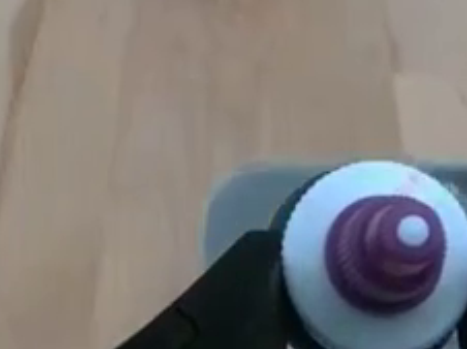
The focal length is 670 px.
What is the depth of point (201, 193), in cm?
30.8
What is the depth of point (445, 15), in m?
0.387
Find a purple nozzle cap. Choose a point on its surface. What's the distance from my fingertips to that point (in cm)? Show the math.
Where the fingertips would meet: pixel (369, 248), depth ~ 10.9 cm
Purple nozzle cap: pixel (387, 232), depth ~ 8.1 cm
Ahead = object depth - fingertip depth = 8.1 - 10.9 = -2.8 cm
Right of the fingertips ~ -0.1 cm
Down from the fingertips ~ -0.7 cm
Straight-line distance = sqrt(ahead**2 + right**2 + down**2) = sqrt((-2.8)**2 + (-0.1)**2 + (-0.7)**2) = 2.9 cm
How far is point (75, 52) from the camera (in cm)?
34.2
